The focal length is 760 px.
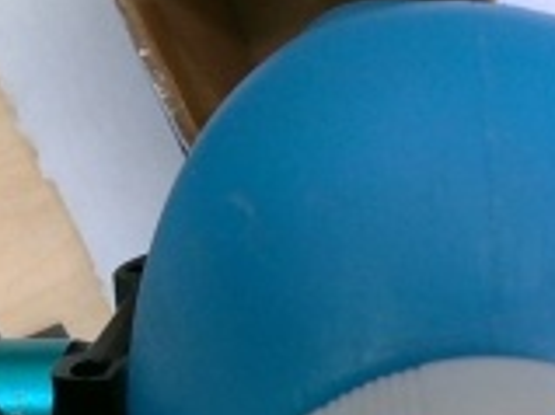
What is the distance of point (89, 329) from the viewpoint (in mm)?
441

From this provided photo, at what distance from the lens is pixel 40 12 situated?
394mm

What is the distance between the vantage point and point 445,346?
7.3 cm

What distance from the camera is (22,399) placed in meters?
0.10

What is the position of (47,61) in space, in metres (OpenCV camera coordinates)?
(-0.114, -0.072, 0.399)

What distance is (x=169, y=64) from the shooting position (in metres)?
0.23

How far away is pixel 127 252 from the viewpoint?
0.42m

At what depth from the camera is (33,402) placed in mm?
101

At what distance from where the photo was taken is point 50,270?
433mm

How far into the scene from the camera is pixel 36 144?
16.21 inches
